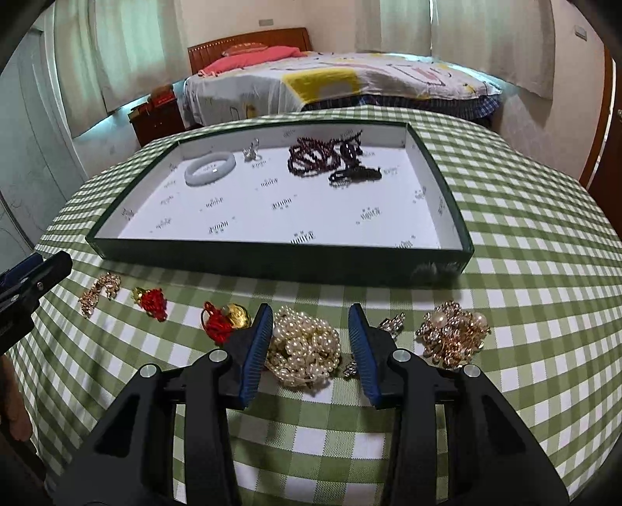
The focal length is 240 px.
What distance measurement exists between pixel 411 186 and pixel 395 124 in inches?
3.89

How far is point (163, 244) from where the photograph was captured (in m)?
0.143

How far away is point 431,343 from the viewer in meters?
0.111

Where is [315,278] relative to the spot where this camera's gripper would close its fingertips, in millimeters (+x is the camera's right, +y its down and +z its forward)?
(2, -19, 19)

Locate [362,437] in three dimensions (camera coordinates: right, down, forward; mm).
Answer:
(25, 90, 88)

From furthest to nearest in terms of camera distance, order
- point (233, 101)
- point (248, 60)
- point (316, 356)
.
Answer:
point (248, 60) > point (233, 101) > point (316, 356)

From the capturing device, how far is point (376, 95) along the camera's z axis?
0.579 meters

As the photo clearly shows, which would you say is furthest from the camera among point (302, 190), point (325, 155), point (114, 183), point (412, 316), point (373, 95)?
point (373, 95)

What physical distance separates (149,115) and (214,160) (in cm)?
199.7

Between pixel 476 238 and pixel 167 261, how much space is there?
24.9 centimetres

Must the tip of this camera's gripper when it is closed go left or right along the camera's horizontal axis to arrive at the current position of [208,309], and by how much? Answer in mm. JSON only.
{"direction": "left", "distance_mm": 63}

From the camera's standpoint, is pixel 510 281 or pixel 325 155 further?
pixel 325 155

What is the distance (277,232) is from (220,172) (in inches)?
5.16

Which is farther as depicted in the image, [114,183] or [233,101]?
[233,101]

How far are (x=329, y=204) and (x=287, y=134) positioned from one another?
142 millimetres

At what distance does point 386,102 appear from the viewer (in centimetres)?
61.4

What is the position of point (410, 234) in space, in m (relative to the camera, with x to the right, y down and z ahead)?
(0.075, -0.012, 0.170)

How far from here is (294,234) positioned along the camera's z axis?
0.598 ft

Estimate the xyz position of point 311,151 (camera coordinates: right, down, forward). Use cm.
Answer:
(0.0, -12.1, 27.3)

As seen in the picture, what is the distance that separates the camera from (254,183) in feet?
0.779

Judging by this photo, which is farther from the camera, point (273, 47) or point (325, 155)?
point (273, 47)

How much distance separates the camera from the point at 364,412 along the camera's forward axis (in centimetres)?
9.7

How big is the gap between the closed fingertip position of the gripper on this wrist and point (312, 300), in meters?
0.016

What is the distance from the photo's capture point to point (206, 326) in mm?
129

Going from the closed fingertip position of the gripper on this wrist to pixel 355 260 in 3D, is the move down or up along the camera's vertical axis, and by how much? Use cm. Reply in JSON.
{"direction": "up", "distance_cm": 3.1}

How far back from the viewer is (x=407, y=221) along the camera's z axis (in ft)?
0.590

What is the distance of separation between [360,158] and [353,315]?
197 mm
